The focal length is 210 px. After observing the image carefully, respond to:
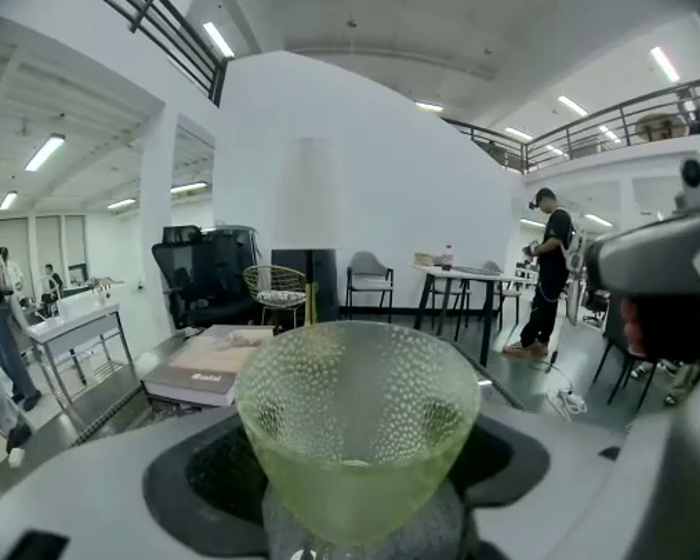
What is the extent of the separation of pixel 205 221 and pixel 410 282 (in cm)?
502.7

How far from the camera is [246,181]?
92.00 inches

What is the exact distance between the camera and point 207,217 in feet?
14.929

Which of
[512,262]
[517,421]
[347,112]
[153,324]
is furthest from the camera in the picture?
[512,262]

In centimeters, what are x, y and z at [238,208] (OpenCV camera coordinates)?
(-137.4, -90.4, 237.3)

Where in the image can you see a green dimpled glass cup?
(361, 425)

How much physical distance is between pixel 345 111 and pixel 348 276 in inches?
81.68

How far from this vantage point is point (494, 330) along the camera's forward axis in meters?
2.202

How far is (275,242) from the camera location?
0.983 feet

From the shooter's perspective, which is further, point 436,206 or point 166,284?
point 436,206

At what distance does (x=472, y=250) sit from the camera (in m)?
2.595

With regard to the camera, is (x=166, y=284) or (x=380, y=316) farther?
(x=380, y=316)

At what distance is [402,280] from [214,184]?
2713 mm

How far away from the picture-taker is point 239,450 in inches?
2.68

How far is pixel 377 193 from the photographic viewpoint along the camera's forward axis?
2444 millimetres

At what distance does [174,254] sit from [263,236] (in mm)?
1144

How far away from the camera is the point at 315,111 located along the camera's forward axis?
2239mm

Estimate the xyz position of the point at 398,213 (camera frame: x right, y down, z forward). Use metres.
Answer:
(0.587, -0.824, 2.490)
